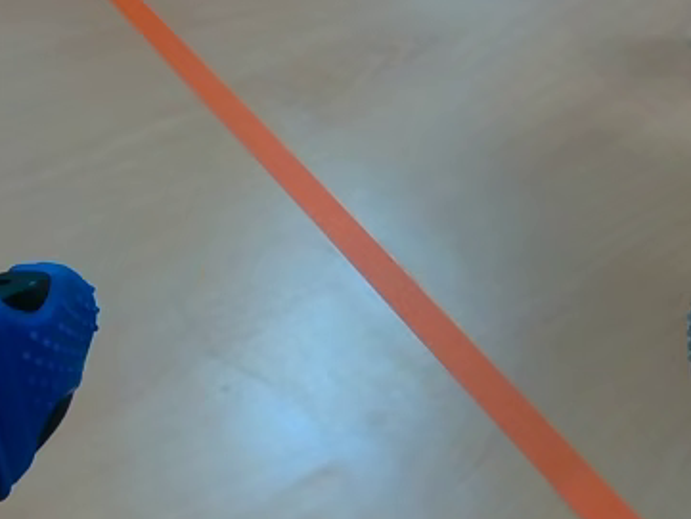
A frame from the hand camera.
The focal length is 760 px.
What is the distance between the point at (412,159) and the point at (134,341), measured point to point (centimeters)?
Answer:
19.3 centimeters
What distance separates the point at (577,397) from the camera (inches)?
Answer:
13.8 inches
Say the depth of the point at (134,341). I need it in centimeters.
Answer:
35.7 centimeters
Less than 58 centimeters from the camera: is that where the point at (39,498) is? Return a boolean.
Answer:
true
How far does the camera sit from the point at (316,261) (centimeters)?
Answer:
39.4 centimeters
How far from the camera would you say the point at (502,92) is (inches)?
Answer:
19.4 inches
